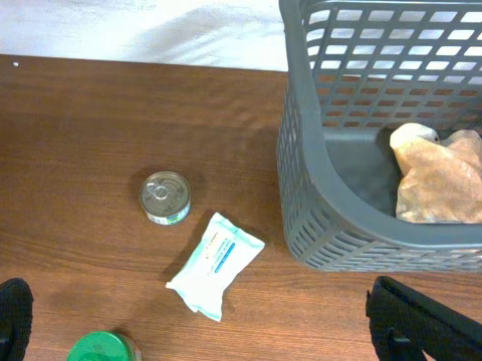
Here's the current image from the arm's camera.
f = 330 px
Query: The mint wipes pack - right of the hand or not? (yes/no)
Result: yes
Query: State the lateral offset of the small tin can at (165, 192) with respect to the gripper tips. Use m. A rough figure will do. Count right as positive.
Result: -0.07
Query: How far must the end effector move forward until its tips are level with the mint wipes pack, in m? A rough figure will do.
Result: 0.29
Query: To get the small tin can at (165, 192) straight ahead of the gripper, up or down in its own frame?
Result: down
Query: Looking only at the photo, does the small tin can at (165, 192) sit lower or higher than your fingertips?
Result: higher
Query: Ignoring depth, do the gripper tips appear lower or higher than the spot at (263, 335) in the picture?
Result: higher
